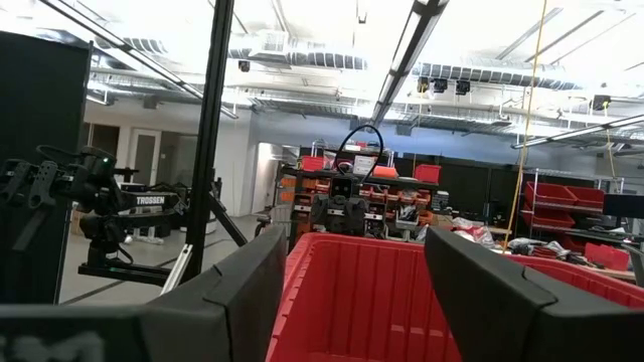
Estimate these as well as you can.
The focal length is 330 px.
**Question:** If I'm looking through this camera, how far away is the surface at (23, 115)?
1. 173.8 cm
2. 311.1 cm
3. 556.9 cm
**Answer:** 1

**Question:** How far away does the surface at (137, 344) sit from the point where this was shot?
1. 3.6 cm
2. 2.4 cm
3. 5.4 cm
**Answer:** 1

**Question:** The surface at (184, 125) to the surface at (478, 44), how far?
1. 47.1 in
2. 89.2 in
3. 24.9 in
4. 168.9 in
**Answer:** 4

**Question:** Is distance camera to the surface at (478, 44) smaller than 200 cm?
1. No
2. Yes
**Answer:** 1

